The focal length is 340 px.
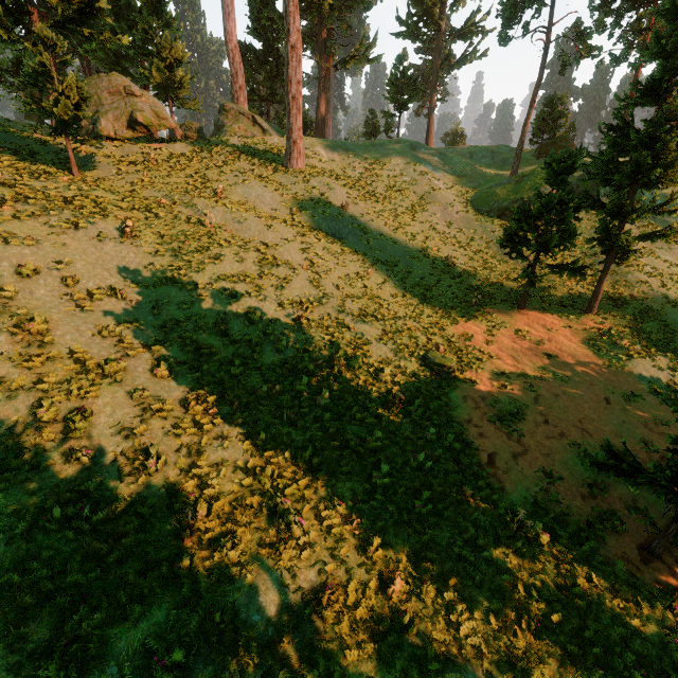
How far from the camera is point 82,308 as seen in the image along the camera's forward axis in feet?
36.0

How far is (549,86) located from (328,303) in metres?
97.9

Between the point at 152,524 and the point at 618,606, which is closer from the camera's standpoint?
the point at 152,524

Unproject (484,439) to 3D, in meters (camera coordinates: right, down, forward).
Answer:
(5.37, 3.69, 12.50)

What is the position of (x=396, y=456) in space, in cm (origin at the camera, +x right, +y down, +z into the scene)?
(179, 364, 1053)

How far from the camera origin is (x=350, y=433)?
10461 millimetres

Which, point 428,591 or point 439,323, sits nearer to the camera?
point 428,591

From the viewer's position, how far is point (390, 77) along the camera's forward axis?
39594 mm

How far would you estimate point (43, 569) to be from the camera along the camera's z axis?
18.5ft

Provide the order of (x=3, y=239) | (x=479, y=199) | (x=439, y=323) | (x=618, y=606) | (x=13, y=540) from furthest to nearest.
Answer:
(x=479, y=199), (x=439, y=323), (x=3, y=239), (x=618, y=606), (x=13, y=540)

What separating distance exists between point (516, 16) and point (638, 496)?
34.7 meters

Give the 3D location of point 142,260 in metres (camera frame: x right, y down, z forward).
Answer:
(-8.20, -3.29, 14.15)

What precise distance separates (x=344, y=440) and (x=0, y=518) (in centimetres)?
760

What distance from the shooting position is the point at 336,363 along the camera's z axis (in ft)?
45.3

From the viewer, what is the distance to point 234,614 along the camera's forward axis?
581 cm

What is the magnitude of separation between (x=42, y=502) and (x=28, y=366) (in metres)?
3.69

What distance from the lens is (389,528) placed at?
27.9 feet

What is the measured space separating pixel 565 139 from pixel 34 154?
47.9 meters

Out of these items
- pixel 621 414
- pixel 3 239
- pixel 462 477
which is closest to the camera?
pixel 462 477

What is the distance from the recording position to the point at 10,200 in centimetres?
1311

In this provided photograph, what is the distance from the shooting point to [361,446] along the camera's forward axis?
34.3 ft

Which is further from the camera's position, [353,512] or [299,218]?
[299,218]

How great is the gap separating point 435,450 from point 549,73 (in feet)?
340
